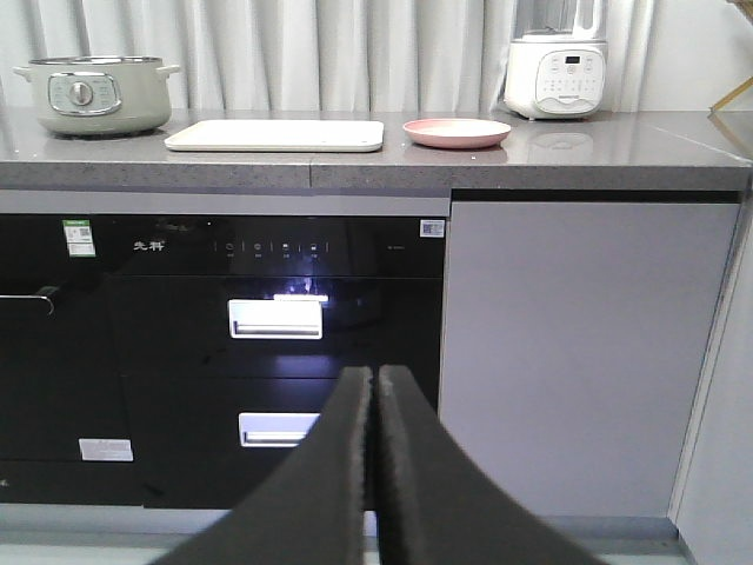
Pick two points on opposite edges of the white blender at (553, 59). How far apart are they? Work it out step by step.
Real size: about 20.7 cm
Endpoints: (508, 59), (605, 59)
Size in pixels = 605 - 508 = 97 px
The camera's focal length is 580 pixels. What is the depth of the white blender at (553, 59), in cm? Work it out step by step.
Distance = focal length * real size / size in pixels = 580 * 20.7 / 97 = 123.8 cm
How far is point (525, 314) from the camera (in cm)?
100.7
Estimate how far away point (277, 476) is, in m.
0.08
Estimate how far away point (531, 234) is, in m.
0.95
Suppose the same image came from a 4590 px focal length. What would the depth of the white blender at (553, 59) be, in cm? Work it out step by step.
Distance = focal length * real size / size in pixels = 4590 * 20.7 / 97 = 979.5 cm
